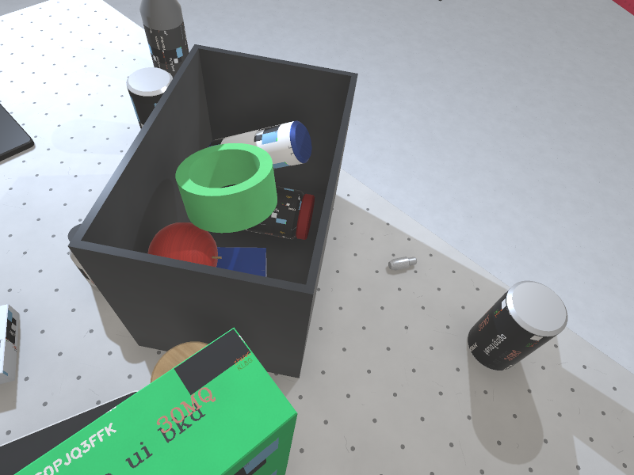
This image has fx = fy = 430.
Q1. How far away from the viewer does the plug @ (402, 263) sit? Use meters. Reply in plain English.
A1. Roughly 0.602 metres from the viewpoint.

Q2. What's the straight distance from the can @ (517, 325) over to the plug @ (402, 263)? Use meters. Reply in plain English.
A2. That's roughly 0.185 metres.

Q3. Measure the straight-line distance from the spot at pixel (33, 67) to the spot at pixel (253, 346). Use meters. Reply in plain English.
A3. Roughly 0.730 metres.

Q4. How much distance separates the camera from the can @ (517, 325)? Use meters. Reply in plain English.
A4. Close to 0.452 metres.

Q5. Tell me the distance from the viewpoint to the spot at pixel (259, 127). Use meters. Reply in plain English.
A5. Looks like 0.590 metres.

Q6. Which one is closer up, the spot at pixel (299, 299) or the spot at pixel (518, 123)? Reply in plain English.
A6. The spot at pixel (299, 299) is the nearer one.

Q7. please estimate depth for the spot at pixel (33, 67)
Use meters. Reply in plain English.
A7. I'd say 0.803 metres.

